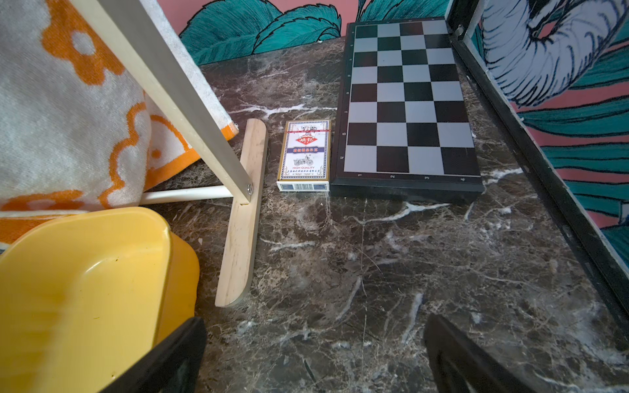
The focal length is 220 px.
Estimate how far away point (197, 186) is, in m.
0.281
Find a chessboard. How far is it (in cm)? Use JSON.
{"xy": [403, 145], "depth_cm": 23.3}
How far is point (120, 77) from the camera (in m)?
0.188
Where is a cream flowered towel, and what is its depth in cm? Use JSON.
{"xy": [90, 143], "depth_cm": 17.7}
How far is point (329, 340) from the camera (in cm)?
19.1
